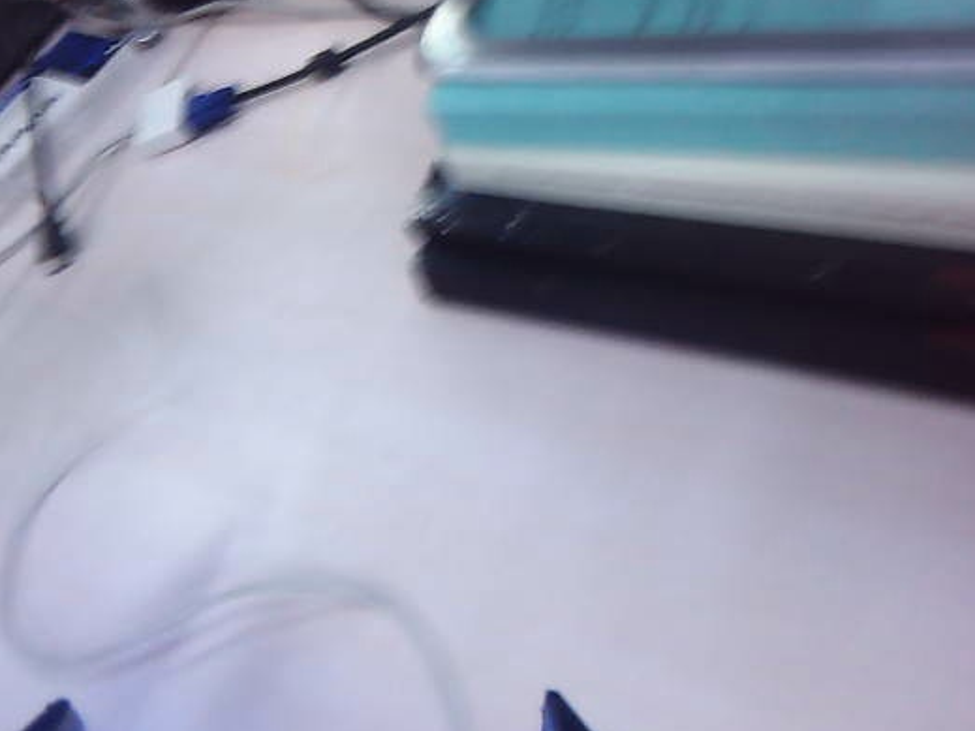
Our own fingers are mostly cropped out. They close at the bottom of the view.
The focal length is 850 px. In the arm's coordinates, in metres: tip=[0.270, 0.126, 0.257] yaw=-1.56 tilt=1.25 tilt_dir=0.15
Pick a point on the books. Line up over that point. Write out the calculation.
Books: pixel (709, 175)
Where the gripper would land: below the image
Error right in the image ≈ 0.069 m
Error up in the image ≈ 0.234 m
Image right, in the arm's axes = (cos(yaw), sin(yaw)) = (cos(-1.56), sin(-1.56)) = (0.011, -1.000)
Image up, in the arm's axes = (-sin(yaw), cos(yaw)) = (1.000, 0.011)
Move = error right · image right + error up · image up = 0.069 · (0.011, -1.000) + 0.234 · (1.000, 0.011) = (0.235, -0.066) m
Target = tip + move = (0.270, 0.126) + (0.235, -0.066) = (0.505, 0.060) m
Length of the move = √(0.235² + (-0.066)²) = 0.244 m
Lined up before moving (within 0.02 m)? 0.244 ≥ 0.02, so no
